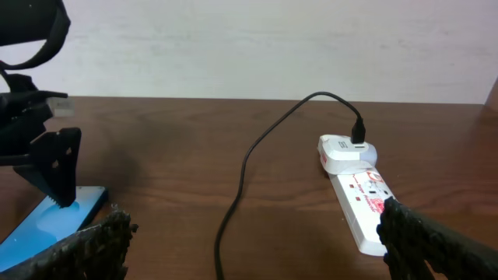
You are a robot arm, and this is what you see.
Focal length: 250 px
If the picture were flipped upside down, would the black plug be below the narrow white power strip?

yes

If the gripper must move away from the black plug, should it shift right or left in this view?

left

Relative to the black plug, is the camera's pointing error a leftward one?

yes

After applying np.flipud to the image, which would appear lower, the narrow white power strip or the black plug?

the black plug

